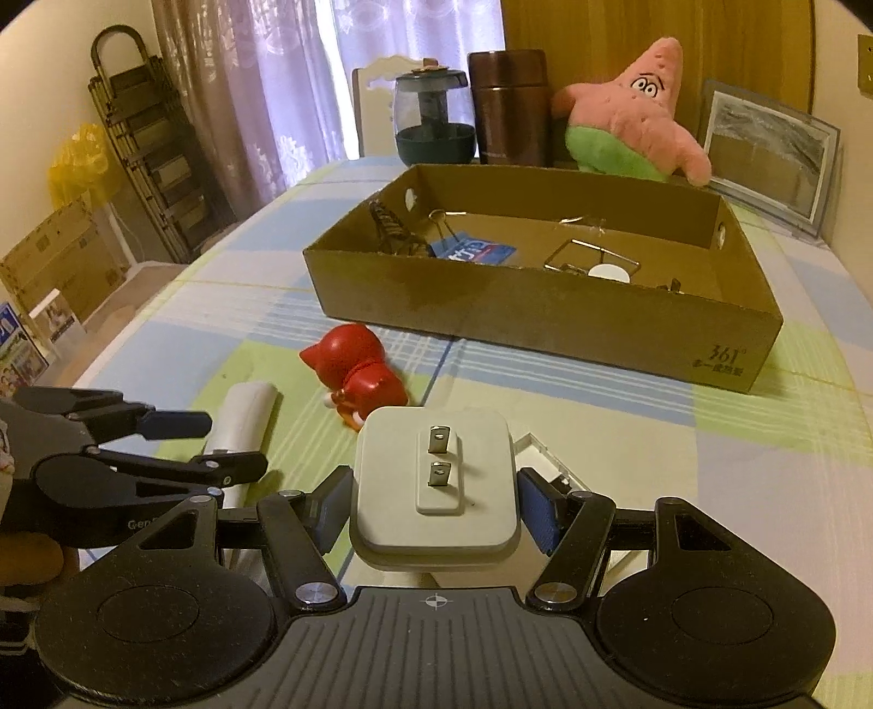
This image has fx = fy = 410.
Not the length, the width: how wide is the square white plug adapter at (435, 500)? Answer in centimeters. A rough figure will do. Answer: 5
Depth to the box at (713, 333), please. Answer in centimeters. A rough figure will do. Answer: 20
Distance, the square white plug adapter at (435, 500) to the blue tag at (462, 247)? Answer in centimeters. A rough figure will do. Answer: 25
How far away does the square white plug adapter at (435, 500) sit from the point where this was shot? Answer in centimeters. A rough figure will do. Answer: 11
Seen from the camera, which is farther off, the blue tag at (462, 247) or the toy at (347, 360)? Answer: blue tag
